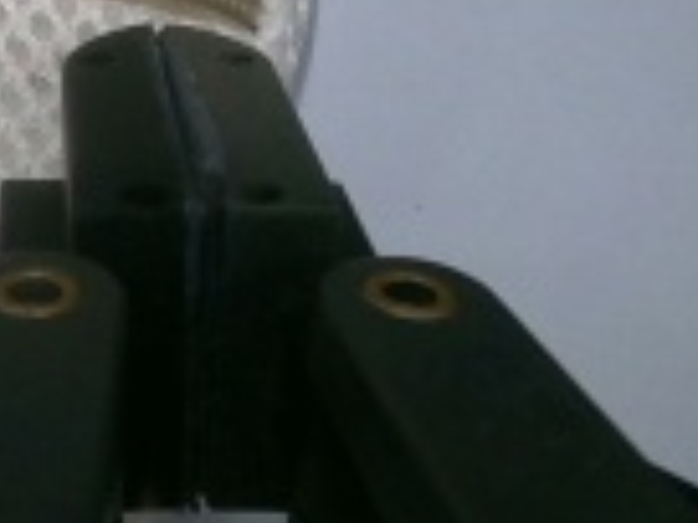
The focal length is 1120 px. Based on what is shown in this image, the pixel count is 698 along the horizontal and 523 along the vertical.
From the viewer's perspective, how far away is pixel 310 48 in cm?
12.7

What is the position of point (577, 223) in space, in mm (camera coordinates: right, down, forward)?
(23, -4, 129)

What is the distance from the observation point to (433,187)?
125 millimetres

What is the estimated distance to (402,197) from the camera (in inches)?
4.85

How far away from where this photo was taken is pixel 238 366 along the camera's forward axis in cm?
8.0

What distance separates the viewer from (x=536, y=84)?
13.5cm

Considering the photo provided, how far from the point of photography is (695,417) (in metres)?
0.12

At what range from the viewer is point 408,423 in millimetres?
66

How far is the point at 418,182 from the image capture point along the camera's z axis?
125 mm

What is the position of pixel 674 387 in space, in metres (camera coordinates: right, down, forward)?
(0.031, 0.012, 0.124)

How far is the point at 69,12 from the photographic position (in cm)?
10.6

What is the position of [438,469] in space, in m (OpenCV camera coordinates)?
(0.004, 0.011, 0.063)
